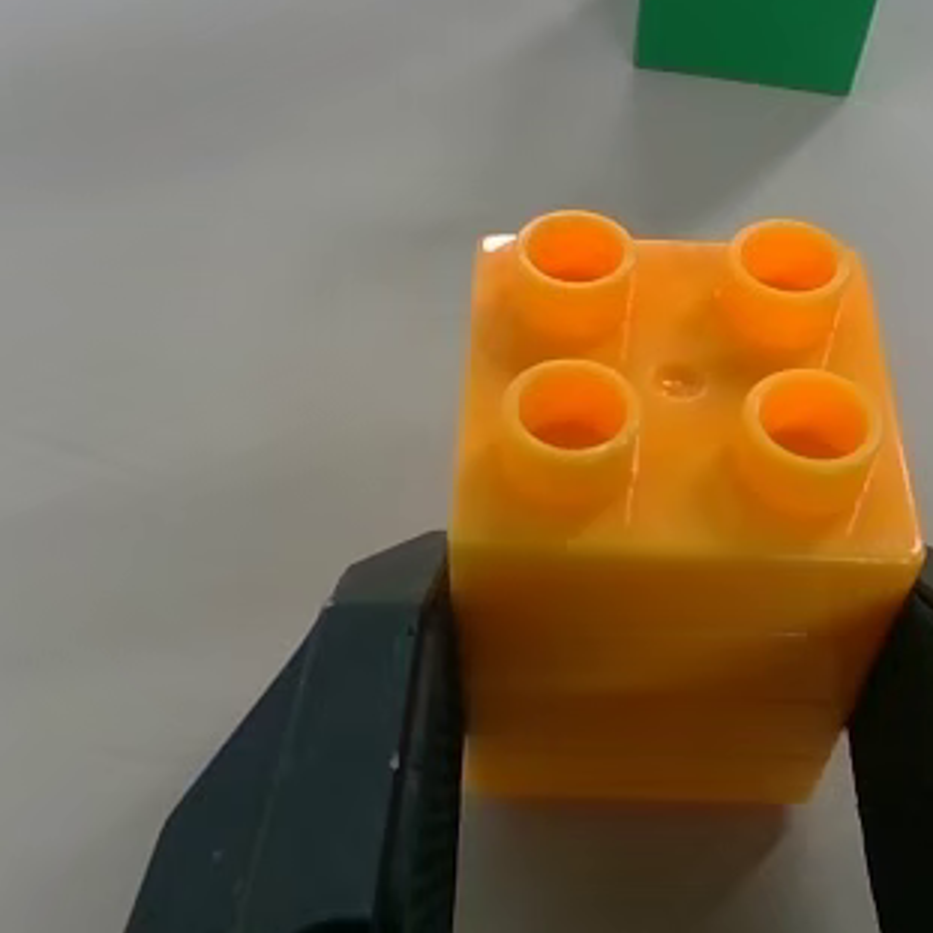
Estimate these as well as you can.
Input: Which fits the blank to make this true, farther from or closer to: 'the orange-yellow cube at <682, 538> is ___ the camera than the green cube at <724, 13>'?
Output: closer to
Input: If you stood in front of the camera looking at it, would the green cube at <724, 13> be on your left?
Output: yes
